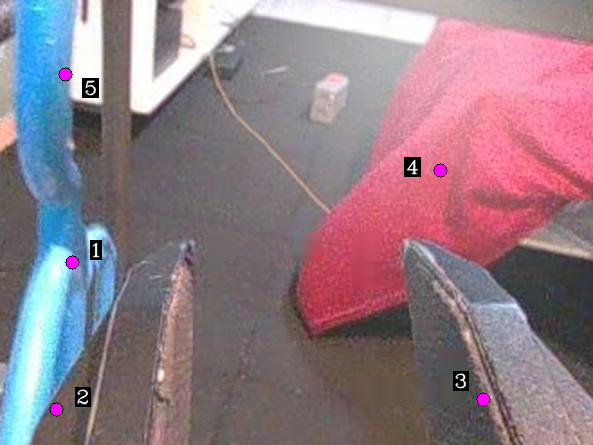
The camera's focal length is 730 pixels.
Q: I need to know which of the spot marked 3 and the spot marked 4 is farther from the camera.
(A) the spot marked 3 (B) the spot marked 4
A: (B)
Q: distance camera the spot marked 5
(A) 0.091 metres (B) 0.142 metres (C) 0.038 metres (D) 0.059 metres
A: (A)
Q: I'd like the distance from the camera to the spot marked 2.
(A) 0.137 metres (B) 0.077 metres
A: (B)
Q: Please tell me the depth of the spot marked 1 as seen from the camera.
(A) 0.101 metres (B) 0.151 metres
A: (A)
